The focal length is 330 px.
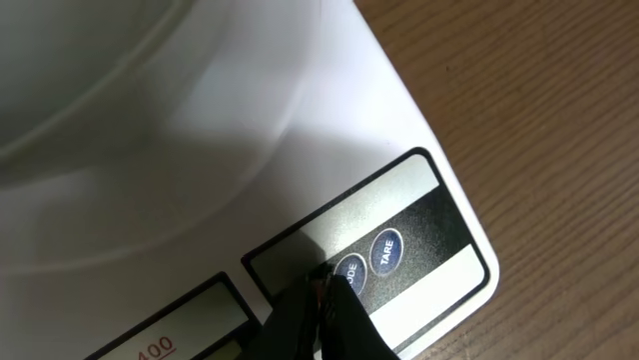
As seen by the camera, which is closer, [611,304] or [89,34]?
[89,34]

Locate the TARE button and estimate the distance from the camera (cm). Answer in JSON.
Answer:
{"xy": [386, 251], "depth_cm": 10.5}

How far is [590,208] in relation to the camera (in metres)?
0.138

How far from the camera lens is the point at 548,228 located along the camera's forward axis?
0.135 m

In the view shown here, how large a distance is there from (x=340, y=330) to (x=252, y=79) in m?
0.069

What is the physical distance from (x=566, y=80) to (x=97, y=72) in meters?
0.178

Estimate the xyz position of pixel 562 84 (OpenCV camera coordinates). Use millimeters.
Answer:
(105, -42, 140)

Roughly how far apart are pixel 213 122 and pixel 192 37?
0.024m

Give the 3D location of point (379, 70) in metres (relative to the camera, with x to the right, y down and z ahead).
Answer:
(0.019, -0.035, 0.104)

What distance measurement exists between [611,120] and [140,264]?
0.194m

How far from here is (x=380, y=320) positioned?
10.6cm

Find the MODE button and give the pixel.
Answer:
(349,272)

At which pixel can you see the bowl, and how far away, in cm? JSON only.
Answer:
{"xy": [81, 80], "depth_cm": 8.8}

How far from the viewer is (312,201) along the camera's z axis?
100mm

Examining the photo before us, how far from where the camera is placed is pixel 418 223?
107 mm

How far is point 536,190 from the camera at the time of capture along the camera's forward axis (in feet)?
0.443

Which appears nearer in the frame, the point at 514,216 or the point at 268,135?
the point at 268,135

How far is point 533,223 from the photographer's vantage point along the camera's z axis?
0.439 feet

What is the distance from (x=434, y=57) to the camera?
0.132 metres

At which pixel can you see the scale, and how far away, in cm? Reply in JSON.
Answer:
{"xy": [301, 141], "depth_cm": 9.9}
